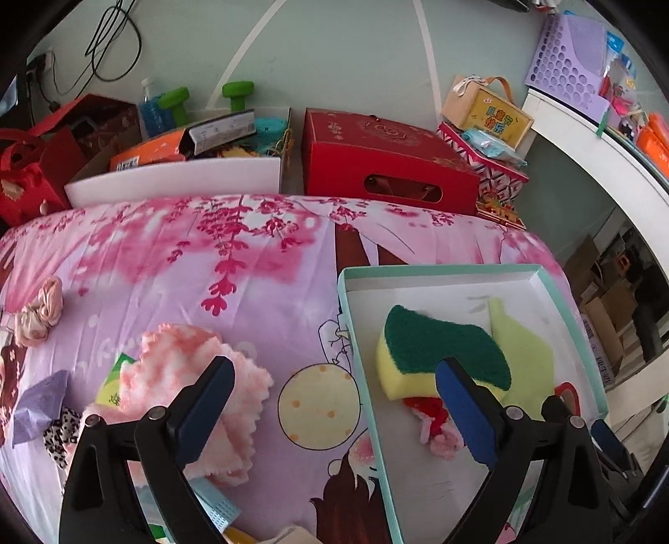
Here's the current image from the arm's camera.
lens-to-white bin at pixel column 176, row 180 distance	28.9 cm
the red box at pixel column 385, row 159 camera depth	37.3 cm
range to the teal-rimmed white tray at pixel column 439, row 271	24.0 cm
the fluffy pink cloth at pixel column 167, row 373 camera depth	12.8 cm
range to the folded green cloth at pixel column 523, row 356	21.2 cm
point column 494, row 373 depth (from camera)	14.1 cm
